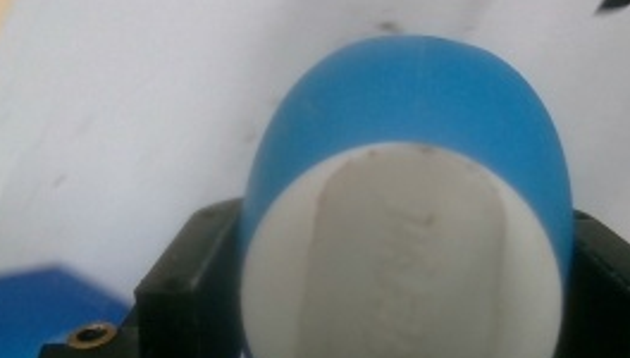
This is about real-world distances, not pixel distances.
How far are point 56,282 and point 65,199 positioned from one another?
0.07 meters

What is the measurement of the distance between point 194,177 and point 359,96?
1.053 ft

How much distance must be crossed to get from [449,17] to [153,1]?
21.3 centimetres

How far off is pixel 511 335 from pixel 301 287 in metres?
0.03

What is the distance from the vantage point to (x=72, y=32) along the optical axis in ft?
1.31

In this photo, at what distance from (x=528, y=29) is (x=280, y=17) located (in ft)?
0.57

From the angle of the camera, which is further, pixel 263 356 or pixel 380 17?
pixel 380 17

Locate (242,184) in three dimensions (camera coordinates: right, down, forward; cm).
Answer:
(-5.2, 0.5, 38.0)

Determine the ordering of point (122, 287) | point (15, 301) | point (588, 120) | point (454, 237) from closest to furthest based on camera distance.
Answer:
point (454, 237)
point (15, 301)
point (588, 120)
point (122, 287)

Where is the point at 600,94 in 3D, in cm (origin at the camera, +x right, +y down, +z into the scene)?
(19.6, -5.8, 35.1)

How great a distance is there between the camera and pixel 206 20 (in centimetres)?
38.7

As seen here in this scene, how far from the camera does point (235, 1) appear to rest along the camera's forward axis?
38.5 cm

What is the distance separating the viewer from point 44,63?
402mm

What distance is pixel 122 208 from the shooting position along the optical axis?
1.283 feet

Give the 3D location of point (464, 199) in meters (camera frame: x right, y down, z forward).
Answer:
(0.019, 0.003, 0.065)

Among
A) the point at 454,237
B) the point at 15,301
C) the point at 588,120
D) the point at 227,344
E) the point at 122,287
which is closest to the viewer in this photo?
the point at 454,237

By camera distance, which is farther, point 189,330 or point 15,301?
point 15,301

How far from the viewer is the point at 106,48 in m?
0.40

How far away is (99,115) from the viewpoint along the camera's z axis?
0.40m

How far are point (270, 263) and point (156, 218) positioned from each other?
0.34 meters

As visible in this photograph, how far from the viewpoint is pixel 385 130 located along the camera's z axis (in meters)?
0.07

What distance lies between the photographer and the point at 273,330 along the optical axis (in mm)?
69

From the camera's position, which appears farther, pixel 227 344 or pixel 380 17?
pixel 380 17
